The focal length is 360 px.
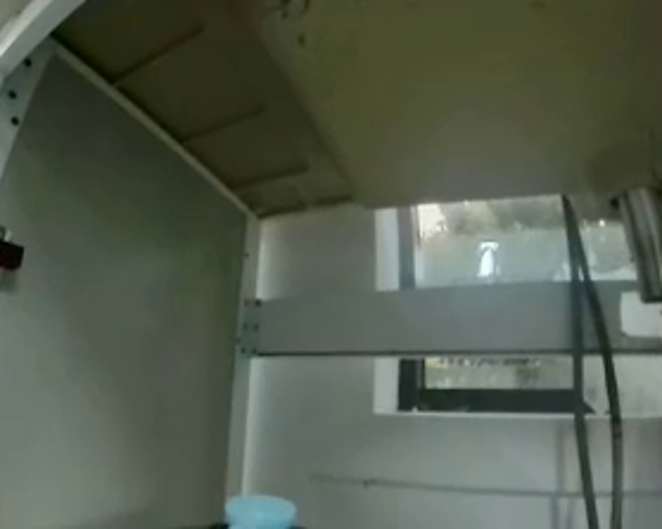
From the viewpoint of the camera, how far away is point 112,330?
0.961 ft

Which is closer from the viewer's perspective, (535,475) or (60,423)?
(60,423)

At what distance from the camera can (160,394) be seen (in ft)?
1.11

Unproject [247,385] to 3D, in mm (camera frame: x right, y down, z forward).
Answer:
(-126, 185, 517)

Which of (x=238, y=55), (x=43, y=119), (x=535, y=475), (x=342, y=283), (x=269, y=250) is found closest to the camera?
(x=43, y=119)

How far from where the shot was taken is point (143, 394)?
315mm

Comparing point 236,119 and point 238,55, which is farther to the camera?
point 236,119

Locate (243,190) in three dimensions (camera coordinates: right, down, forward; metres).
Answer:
(-0.130, -0.114, 0.538)

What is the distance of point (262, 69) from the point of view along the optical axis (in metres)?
0.34

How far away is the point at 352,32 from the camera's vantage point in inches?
8.26

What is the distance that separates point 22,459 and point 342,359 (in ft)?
1.34

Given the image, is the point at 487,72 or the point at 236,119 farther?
the point at 236,119

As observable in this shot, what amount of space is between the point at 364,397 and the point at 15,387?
16.30 inches

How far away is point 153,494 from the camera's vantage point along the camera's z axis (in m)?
0.30

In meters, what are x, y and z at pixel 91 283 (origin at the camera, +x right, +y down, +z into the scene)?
(-0.213, 0.009, 0.277)

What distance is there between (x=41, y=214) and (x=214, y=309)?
25.8cm

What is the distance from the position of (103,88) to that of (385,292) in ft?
1.34

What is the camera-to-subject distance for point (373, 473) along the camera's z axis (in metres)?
0.43

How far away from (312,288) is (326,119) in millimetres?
311

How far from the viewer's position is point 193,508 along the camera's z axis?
35.1cm

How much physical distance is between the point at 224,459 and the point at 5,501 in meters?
0.31

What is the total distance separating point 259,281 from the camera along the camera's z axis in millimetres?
582

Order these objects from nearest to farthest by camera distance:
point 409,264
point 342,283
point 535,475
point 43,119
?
point 43,119 → point 535,475 → point 342,283 → point 409,264
